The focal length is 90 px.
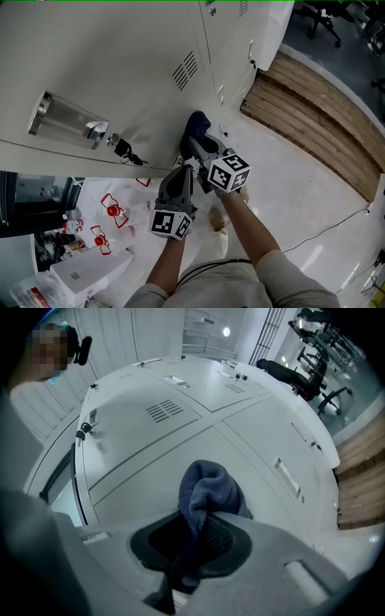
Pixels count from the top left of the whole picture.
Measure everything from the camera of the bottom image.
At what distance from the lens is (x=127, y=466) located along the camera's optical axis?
4.98 inches

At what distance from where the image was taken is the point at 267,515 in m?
0.114

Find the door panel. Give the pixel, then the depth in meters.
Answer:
(150, 458), 0.135 meters

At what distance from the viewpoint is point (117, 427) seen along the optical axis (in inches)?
6.15

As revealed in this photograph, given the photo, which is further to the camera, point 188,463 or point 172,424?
point 172,424

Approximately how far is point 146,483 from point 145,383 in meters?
0.341

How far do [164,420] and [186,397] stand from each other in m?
0.104

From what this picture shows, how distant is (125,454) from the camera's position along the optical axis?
134 millimetres

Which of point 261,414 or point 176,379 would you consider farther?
point 176,379

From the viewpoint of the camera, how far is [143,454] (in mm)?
137

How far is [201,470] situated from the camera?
106 mm

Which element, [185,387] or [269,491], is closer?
[269,491]

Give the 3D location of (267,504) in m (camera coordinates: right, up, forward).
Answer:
(0.129, -0.074, 0.121)

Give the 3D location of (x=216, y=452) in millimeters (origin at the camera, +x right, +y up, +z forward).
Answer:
(39, 16, 150)

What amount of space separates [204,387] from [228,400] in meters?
0.093

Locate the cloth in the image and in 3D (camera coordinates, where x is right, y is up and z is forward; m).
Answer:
(207, 488), at (0.016, -0.029, 0.097)

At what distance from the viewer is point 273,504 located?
121mm

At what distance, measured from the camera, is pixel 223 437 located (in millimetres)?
164

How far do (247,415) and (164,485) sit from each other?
0.256 meters
